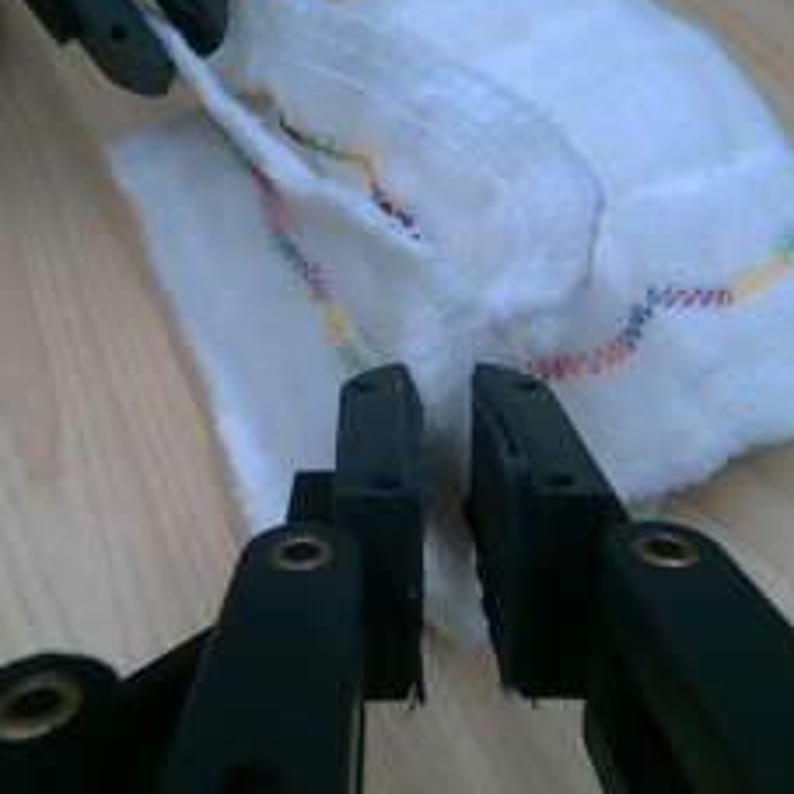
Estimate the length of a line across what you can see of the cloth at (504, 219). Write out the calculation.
True span ≈ 12.9 cm
Edges: (210, 396), (744, 75)
Span in the image = sqrt((744 - 210)^2 + (396 - 75)^2) = 623 px
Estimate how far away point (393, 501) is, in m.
0.072
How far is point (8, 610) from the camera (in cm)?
13.7
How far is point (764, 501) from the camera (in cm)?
14.5
